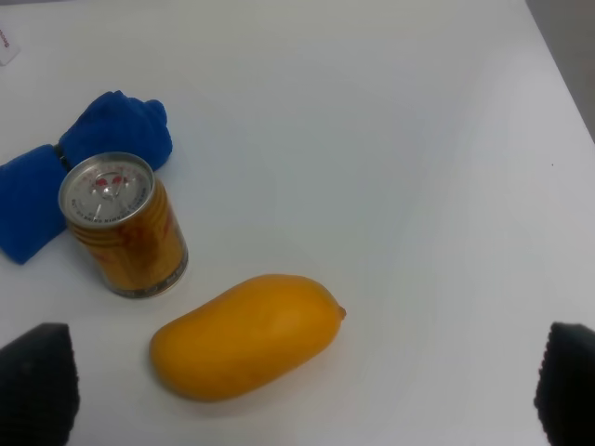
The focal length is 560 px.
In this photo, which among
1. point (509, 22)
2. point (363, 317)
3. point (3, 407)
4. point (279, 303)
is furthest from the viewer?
point (509, 22)

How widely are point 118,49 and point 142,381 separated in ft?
1.199

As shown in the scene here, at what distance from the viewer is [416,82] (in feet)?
1.830

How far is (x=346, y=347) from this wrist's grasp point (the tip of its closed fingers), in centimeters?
28.2

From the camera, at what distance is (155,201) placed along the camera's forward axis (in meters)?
0.360

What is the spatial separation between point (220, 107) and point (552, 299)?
33.2cm

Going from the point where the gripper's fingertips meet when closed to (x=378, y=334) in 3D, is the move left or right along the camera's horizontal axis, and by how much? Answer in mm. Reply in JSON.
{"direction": "right", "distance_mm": 53}

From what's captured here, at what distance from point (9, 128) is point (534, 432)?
496mm

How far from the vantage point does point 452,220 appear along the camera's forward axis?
0.458m

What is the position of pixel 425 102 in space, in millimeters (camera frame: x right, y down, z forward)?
(119, -115, 541)

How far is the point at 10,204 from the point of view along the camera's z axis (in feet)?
1.356

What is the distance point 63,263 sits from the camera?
1.433ft

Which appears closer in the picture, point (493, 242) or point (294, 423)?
point (294, 423)

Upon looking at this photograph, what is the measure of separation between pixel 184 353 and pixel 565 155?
366mm

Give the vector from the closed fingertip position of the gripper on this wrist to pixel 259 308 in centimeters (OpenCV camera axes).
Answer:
(-2.7, 2.3, 23.3)

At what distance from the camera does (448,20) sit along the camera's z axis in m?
0.616

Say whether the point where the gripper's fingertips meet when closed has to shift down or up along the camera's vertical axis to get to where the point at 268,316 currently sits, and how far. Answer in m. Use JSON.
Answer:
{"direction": "down", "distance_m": 0.028}

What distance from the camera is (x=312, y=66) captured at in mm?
574

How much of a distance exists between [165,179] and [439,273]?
24.0cm

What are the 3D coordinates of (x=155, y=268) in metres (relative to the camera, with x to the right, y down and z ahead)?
(-0.100, 0.031, 0.396)

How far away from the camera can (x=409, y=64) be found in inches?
22.57

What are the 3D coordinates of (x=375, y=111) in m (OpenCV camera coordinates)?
(0.071, -0.105, 0.534)

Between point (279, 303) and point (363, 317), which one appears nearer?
point (279, 303)

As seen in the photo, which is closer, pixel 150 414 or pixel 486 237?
pixel 150 414

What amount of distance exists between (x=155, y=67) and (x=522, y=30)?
385 mm

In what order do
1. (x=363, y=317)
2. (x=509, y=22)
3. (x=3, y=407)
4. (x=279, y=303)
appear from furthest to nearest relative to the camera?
(x=509, y=22) > (x=363, y=317) > (x=279, y=303) > (x=3, y=407)

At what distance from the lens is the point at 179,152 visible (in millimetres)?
506
